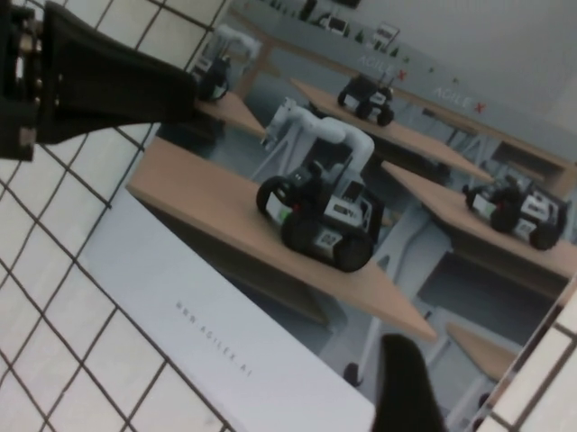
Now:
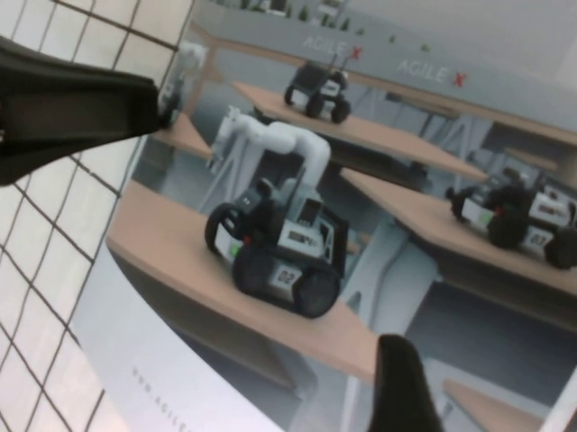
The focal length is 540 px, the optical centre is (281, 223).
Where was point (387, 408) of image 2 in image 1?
on the gripper
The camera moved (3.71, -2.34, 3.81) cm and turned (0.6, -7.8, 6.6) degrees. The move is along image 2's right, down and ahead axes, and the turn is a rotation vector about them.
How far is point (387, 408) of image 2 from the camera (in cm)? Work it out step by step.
Match in image 1: it moves with the camera, so can't triangulate
Depth: about 8.5 cm
